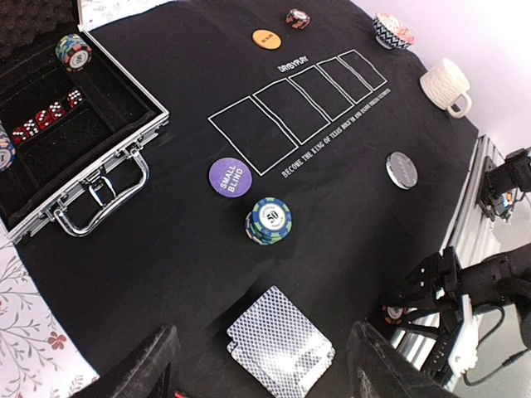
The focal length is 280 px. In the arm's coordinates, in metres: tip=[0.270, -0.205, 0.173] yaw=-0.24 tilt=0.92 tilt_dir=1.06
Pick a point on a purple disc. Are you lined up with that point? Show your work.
Purple disc: at (229, 174)
Spot straight below the gripper: (204, 324)
Gap right in the image ≈ 0.017 m
Gap up in the image ≈ 0.155 m
Image right, in the arm's axes = (cos(yaw), sin(yaw)) = (cos(-0.24), sin(-0.24)) = (0.971, -0.238)
Image up, in the arm's axes = (-sin(yaw), cos(yaw)) = (0.238, 0.971)
Move = gap right · image right + gap up · image up = 0.017 · (0.971, -0.238) + 0.155 · (0.238, 0.971) = (0.053, 0.146) m
New position = tip + move = (0.270, -0.205) + (0.053, 0.146) = (0.323, -0.059) m
Length of the move = √(0.053² + 0.146²) = 0.155 m
Lined up (within 0.02 m)? 0.155 ≥ 0.02, so no
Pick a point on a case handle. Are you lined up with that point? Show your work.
Case handle: at (75, 231)
Spot straight below the gripper: (204, 324)
Gap right in the image ≈ -0.129 m
Gap up in the image ≈ 0.069 m
Image right, in the arm's axes = (cos(yaw), sin(yaw)) = (cos(-0.24), sin(-0.24)) = (0.971, -0.238)
Image up, in the arm's axes = (-sin(yaw), cos(yaw)) = (0.238, 0.971)
Move = gap right · image right + gap up · image up = -0.129 · (0.971, -0.238) + 0.069 · (0.238, 0.971) = (-0.109, 0.098) m
New position = tip + move = (0.270, -0.205) + (-0.109, 0.098) = (0.161, -0.107) m
Length of the move = √((-0.109)² + 0.098²) = 0.147 m
Lined up (within 0.02 m)? 0.147 ≥ 0.02, so no
